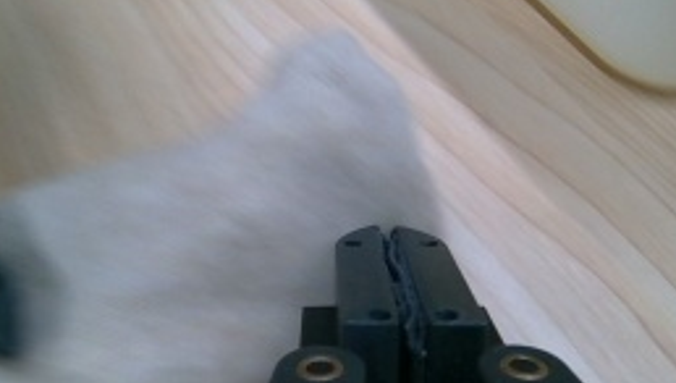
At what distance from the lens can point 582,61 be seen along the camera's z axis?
6.24 inches

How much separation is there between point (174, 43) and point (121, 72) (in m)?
0.016

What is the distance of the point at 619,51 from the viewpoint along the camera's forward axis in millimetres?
149

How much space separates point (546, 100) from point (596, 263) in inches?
1.81

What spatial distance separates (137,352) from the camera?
0.243ft

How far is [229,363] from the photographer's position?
79 mm

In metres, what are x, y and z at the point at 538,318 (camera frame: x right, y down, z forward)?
(0.043, 0.027, 0.119)

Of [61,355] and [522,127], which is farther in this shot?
[522,127]

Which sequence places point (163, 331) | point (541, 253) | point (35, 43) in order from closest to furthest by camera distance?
point (163, 331), point (541, 253), point (35, 43)

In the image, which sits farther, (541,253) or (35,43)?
(35,43)

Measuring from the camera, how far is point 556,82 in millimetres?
154

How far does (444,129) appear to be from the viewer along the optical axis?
14.3 cm

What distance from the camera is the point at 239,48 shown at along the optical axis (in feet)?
0.499

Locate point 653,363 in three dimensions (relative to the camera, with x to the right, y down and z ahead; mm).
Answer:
(66, 36, 116)

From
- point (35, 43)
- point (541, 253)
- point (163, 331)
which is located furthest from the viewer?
point (35, 43)

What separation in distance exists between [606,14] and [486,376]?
118 mm

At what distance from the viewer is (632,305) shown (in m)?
0.122

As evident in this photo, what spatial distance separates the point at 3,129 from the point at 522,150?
0.124 m

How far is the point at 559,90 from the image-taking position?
153mm

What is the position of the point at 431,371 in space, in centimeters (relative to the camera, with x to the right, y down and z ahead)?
(1.1, 2.2, 6.9)
